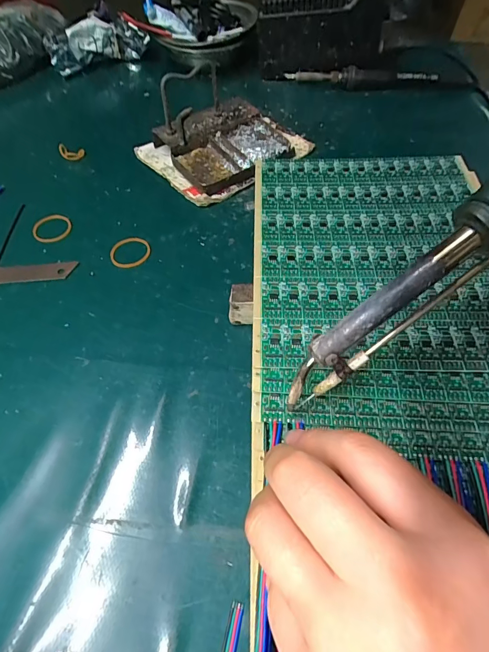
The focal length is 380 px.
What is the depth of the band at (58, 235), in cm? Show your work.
Opposite edges: (32, 229), (72, 229)
Physical size across the line of sight ≈ 3.5 cm
Apparent size = 72 − 32 = 40 px
Distance from the camera = focal length × physical size ÷ apparent size = 380 × 3.5 ÷ 40 = 33.2 cm
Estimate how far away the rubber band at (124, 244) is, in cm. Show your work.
Opposite edges: (109, 253), (150, 253)
Physical size across the line of sight ≈ 3.5 cm
Apparent size = 150 − 109 = 41 px
Distance from the camera = focal length × physical size ÷ apparent size = 380 × 3.5 ÷ 41 = 32.4 cm
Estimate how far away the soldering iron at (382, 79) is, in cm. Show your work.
Opposite edges: (284, 78), (467, 79)
Physical size across the line of sight ≈ 21.8 cm
Apparent size = √((467 − 284)² + (79 − 78)²) = 183 px
Distance from the camera = focal length × physical size ÷ apparent size = 380 × 21.8 ÷ 183 = 45.3 cm
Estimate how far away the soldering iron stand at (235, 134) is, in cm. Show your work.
Opposite edges: (134, 151), (313, 143)
Physical size across the line of sight ≈ 17.3 cm
Apparent size = √((313 − 134)² + (151 − 143)²) = 179 px
Distance from the camera = focal length × physical size ÷ apparent size = 380 × 17.3 ÷ 179 = 36.7 cm
